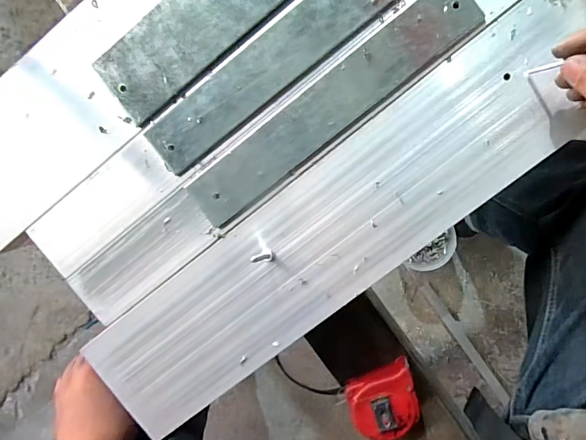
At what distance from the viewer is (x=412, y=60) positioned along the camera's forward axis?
0.923 ft

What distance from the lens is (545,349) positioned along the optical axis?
0.361 metres

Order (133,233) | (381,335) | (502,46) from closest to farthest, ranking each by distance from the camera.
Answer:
(502,46)
(133,233)
(381,335)

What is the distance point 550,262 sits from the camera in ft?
1.269

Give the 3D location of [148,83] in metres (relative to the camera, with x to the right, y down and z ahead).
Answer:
(-0.108, -0.104, 0.312)

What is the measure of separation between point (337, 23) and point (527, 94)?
5.70 inches

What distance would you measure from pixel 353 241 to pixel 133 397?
22.1 cm

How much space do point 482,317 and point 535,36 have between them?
702 mm

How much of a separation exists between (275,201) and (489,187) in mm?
161

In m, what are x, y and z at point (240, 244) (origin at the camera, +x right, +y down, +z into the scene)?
(-0.040, 0.018, 0.323)

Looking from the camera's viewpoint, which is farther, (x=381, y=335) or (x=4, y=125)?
(x=381, y=335)

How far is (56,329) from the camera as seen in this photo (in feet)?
3.273

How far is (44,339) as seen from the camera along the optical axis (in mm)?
987

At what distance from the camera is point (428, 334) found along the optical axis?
0.866 metres

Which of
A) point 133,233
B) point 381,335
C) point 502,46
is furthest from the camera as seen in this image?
point 381,335

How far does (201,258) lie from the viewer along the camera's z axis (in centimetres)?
32.6

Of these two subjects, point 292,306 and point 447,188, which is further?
point 292,306

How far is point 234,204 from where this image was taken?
31.6 cm

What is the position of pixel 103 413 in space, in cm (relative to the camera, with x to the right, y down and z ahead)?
(-18.4, 18.9, 42.0)

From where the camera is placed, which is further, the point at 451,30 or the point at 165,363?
the point at 165,363

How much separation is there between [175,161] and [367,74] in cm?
15.8

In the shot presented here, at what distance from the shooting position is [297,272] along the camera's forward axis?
320 mm

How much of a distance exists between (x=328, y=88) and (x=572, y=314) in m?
0.285
